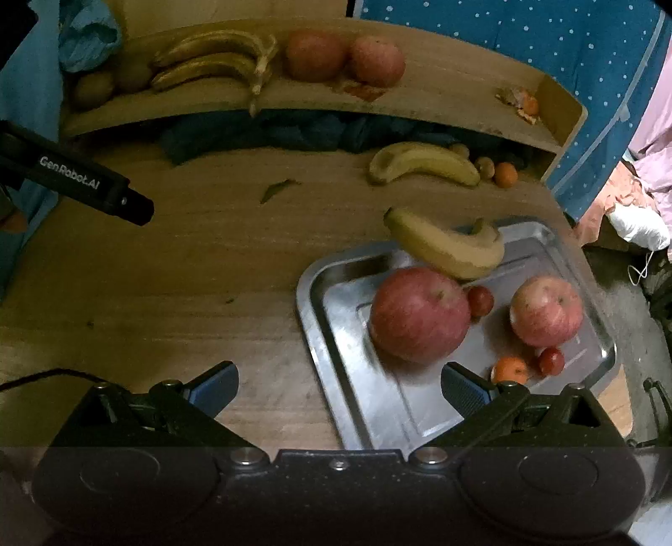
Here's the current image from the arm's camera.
### The big red apple at 420,314 is how far from the camera? Use m. Roughly is fine. Reply in plain English.
The big red apple at 420,314 has a depth from the camera of 0.19m.

### how far is it the banana at 449,248 to the wooden table at 167,269
Use m. Roughly is fine. Reply in plain English.
The vector from the banana at 449,248 to the wooden table at 167,269 has a length of 0.23m.

### For this image, determine the depth of the wooden table at 167,269. Use m. Roughly is fine. Reply in plain English.
The camera depth at the wooden table at 167,269 is 0.24m.

### Can you estimate how far the big red apple at 420,314 is from point 204,366? Use m. Roughly is fine. Reply in plain English.
Going straight from point 204,366 to the big red apple at 420,314 covers 0.15m.

### how far apart point 334,396 and point 534,408
Use m. Roughly is fine. Reply in plain English.
Straight-line distance, point 334,396 to point 534,408: 0.15m.

